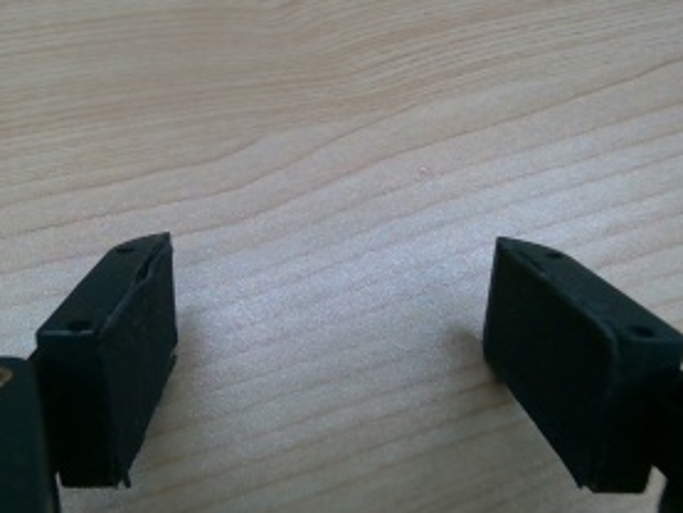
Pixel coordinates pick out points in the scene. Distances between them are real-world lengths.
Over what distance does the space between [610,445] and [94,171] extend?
114mm

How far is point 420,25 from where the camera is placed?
0.158m

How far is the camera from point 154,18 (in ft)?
0.492

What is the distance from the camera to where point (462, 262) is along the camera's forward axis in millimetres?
120

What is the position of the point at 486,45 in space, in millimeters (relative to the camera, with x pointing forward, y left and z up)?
(156, -41, 60)

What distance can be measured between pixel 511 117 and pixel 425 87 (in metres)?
0.023

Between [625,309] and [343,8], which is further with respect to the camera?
[343,8]

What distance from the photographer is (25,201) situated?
116 millimetres

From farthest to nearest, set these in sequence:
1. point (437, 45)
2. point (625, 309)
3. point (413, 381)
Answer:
1. point (437, 45)
2. point (413, 381)
3. point (625, 309)

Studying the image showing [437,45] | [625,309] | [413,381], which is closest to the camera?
[625,309]

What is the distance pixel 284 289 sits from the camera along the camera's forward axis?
0.113 metres

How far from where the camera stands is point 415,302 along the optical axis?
115 millimetres

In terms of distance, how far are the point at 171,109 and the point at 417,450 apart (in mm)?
99

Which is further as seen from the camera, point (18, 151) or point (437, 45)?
point (437, 45)

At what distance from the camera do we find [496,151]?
0.137m

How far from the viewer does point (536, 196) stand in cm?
13.1

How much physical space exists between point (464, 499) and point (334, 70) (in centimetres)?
10.8

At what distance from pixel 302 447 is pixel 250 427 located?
1.0cm

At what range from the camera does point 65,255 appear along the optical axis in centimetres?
11.1

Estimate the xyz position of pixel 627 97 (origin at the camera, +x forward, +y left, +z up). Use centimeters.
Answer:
(15.0, -7.5, 4.2)

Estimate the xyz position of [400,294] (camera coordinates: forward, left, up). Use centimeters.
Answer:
(11.5, -1.2, -0.8)

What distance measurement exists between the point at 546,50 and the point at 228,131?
3.68 inches

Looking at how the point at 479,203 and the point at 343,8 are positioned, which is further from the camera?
the point at 343,8
